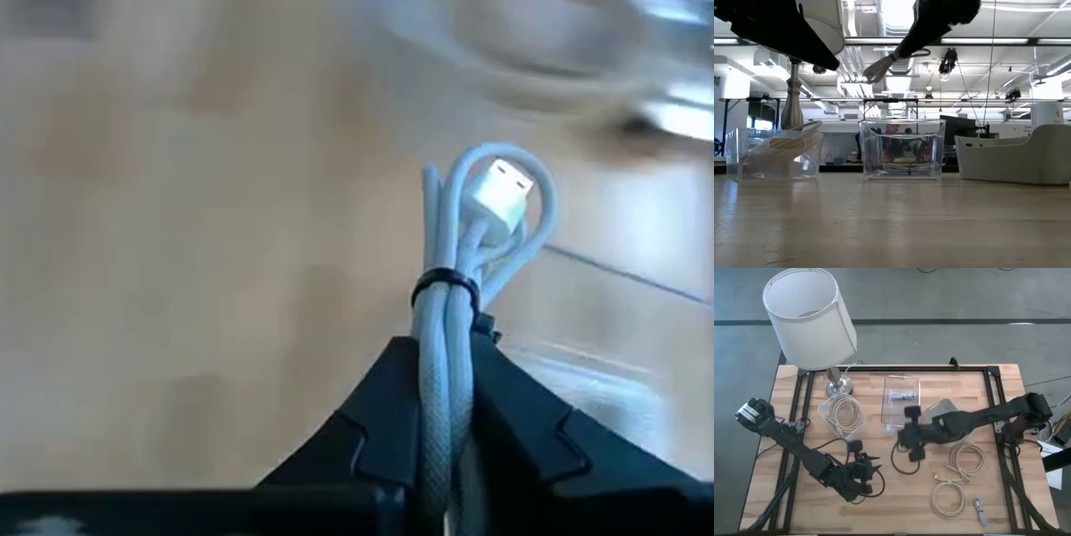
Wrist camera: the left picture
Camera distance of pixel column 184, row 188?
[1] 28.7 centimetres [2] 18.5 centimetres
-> [1] 28.7 centimetres
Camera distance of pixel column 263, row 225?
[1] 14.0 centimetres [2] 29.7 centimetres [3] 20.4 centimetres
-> [2] 29.7 centimetres
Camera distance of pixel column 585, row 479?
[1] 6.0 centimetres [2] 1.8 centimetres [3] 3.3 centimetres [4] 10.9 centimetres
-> [1] 6.0 centimetres
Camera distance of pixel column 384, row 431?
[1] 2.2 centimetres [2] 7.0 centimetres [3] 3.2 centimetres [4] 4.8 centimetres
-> [2] 7.0 centimetres
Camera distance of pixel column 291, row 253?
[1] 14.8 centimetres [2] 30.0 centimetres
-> [2] 30.0 centimetres
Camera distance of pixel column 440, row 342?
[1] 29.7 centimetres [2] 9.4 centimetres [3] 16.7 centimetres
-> [2] 9.4 centimetres
